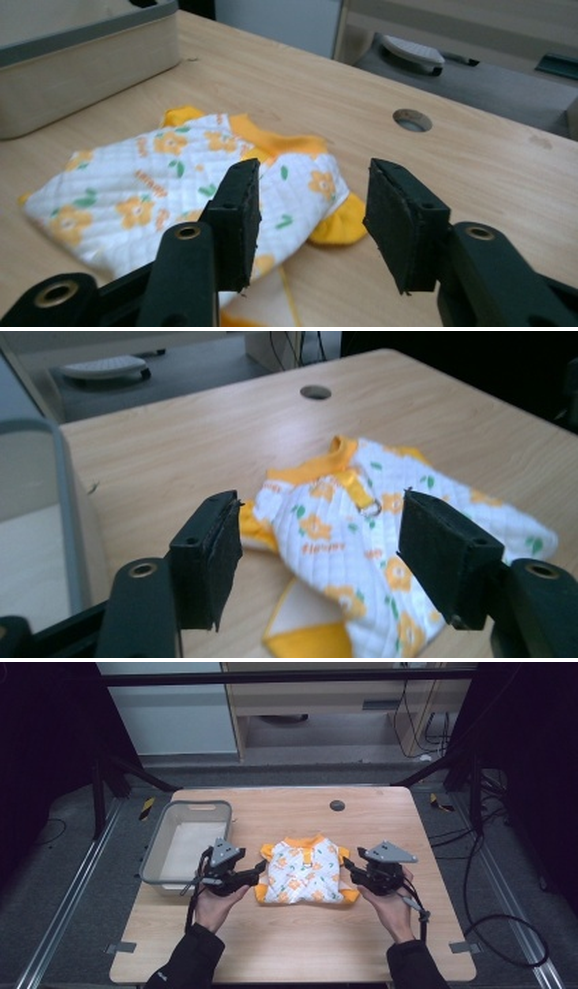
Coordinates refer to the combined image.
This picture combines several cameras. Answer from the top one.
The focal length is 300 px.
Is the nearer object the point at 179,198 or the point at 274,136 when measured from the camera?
the point at 179,198

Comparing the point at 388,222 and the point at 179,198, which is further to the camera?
the point at 179,198

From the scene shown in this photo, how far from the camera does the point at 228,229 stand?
0.237ft

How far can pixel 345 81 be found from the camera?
0.433m

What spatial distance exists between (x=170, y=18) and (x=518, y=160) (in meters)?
0.451

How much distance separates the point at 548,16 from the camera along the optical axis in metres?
1.003

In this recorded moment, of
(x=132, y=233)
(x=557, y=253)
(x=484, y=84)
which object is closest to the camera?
(x=132, y=233)

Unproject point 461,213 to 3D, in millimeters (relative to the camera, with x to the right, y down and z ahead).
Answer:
(159, 46, 271)

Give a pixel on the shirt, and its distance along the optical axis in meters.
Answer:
(169, 184), 0.245 meters

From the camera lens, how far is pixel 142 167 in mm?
240

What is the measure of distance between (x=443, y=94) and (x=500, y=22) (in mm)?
450

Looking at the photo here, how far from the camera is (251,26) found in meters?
1.537

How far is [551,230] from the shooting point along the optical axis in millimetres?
263

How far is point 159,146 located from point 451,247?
250mm

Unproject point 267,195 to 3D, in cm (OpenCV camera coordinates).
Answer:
(-1.7, 2.7, 24.4)

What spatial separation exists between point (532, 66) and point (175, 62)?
1284 mm

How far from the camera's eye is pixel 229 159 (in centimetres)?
27.3

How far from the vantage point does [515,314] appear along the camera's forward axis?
0.149 ft
